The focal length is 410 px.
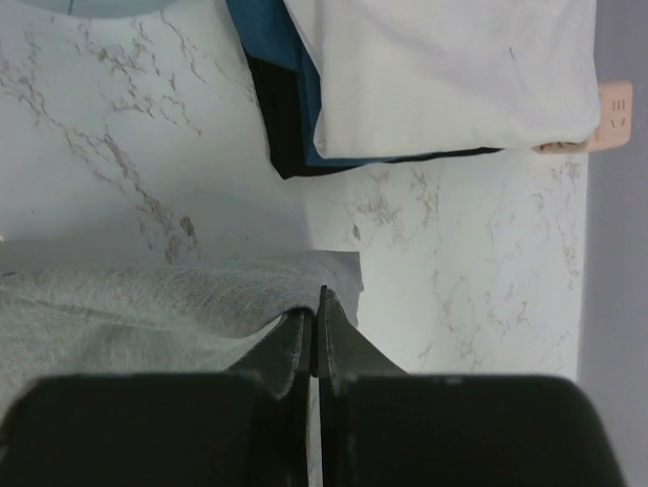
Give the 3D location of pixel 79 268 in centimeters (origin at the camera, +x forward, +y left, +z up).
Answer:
(23.1, 13.9, -1.4)

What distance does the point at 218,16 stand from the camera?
0.848 ft

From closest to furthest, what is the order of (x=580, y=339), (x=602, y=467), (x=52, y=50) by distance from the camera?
(x=602, y=467)
(x=52, y=50)
(x=580, y=339)

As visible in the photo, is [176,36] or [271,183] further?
[271,183]

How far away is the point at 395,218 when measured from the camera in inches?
13.37

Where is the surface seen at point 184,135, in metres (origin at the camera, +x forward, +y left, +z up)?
(0.263, 0.090, 0.069)

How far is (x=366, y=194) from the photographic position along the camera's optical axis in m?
0.324

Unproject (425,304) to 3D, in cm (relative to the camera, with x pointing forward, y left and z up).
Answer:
(36.8, -9.1, -5.5)

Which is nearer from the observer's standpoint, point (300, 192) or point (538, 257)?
point (300, 192)

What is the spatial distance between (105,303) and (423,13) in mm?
247

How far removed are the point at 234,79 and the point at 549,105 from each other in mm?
216

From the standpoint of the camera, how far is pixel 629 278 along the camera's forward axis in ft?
1.556

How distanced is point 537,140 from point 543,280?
197 millimetres

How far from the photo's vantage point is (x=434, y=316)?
37.5 cm

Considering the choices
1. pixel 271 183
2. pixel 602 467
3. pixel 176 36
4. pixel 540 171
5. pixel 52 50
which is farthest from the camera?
pixel 540 171

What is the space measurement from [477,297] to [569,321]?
0.148 meters

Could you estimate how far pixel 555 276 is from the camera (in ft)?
1.422

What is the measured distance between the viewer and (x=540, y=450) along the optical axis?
3.0 centimetres

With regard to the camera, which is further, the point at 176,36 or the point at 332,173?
the point at 332,173

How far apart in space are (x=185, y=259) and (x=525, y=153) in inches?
12.57

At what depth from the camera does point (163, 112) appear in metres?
0.255

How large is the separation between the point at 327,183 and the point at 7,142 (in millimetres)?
199

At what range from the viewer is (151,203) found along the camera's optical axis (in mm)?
262
